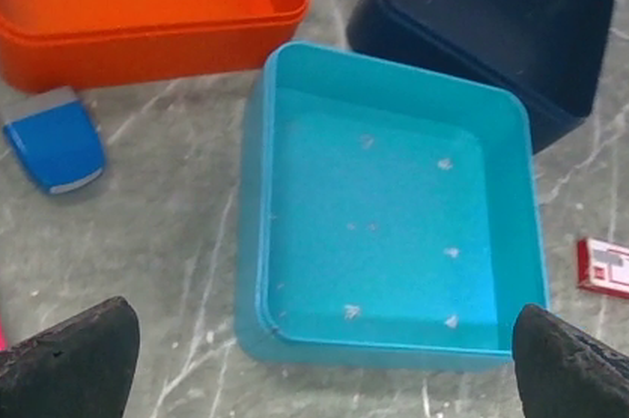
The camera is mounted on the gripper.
Which vertical line of a 3x3 composition grid lies farther from the blue eraser: right or left? Right
If you pull the blue eraser toward the centre of the photo, on which side of it are you, left or right? Right
